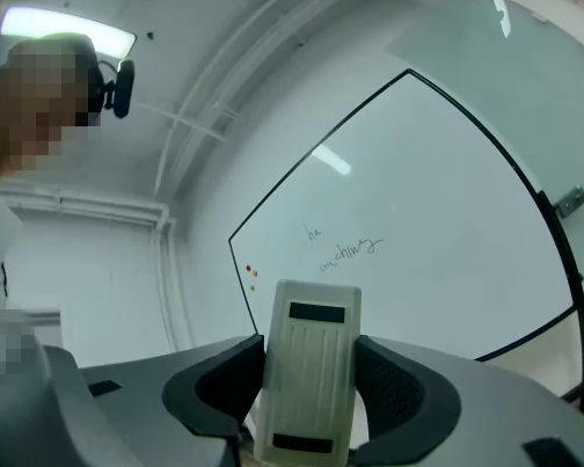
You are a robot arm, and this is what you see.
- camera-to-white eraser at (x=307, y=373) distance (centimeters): 7.6
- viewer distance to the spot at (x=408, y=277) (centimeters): 41.1
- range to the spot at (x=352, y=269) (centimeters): 52.8
